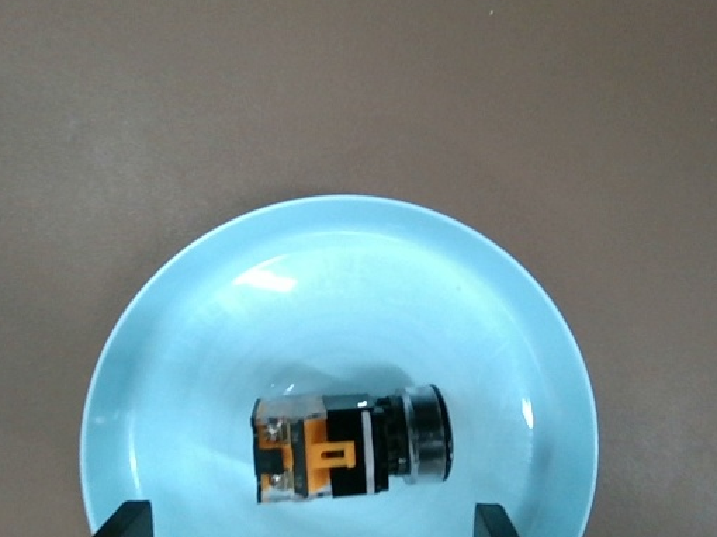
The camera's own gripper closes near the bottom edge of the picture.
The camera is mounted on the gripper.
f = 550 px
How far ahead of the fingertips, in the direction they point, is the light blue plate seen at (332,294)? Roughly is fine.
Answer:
2 in.
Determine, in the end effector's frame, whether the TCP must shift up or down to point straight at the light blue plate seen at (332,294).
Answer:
Up.
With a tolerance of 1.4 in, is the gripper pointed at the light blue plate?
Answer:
No.
